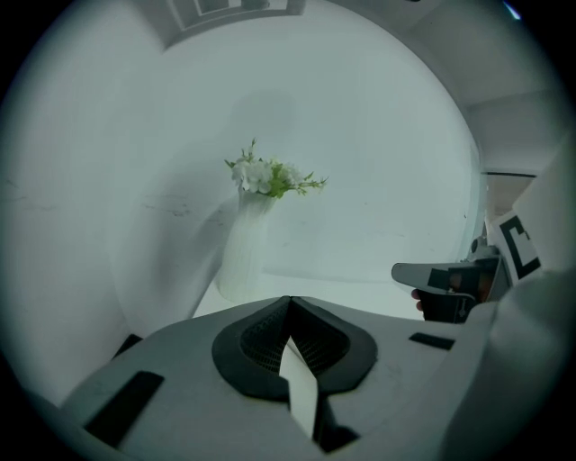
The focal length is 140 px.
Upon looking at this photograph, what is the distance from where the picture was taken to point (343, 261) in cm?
49.4

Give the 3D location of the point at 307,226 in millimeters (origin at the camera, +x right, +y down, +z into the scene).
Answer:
(60, -11, 442)

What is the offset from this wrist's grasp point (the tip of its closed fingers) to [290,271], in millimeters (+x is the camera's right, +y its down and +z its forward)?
(-3, 92, 351)

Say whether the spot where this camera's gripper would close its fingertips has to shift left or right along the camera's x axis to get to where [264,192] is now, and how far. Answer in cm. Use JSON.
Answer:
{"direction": "left", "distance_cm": 5.0}

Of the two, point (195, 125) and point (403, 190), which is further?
point (403, 190)

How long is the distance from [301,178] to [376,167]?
1.339 feet

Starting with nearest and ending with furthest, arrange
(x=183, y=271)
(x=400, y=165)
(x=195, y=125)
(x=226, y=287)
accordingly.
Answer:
1. (x=226, y=287)
2. (x=195, y=125)
3. (x=183, y=271)
4. (x=400, y=165)

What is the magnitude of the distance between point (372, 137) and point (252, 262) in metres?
0.60

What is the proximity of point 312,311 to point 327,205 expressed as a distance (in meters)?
0.40

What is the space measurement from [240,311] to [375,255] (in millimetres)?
601

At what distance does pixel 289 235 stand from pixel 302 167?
0.727ft

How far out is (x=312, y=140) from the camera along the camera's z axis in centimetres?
38.8

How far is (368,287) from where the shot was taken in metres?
0.50

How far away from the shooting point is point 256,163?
0.690 feet

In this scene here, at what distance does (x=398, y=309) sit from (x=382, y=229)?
12.54 inches

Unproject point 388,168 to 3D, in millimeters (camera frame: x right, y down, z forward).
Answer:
(406, -250, 456)

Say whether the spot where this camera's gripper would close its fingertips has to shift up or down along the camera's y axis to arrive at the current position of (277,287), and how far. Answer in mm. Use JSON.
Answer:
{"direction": "down", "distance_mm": 115}

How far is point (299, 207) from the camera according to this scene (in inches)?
16.71

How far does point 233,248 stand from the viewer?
9.93 inches

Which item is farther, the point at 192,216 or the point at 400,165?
the point at 400,165

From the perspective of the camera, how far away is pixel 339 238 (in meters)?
0.47

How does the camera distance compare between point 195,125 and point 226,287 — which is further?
point 195,125

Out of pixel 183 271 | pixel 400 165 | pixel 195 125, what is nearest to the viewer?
pixel 195 125

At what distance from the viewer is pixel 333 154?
0.41 metres

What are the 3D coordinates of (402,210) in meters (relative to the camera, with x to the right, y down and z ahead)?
(0.516, -0.089, 0.508)

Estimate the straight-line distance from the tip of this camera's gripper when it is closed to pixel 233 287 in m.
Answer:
0.21

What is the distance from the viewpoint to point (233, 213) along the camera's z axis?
390 millimetres
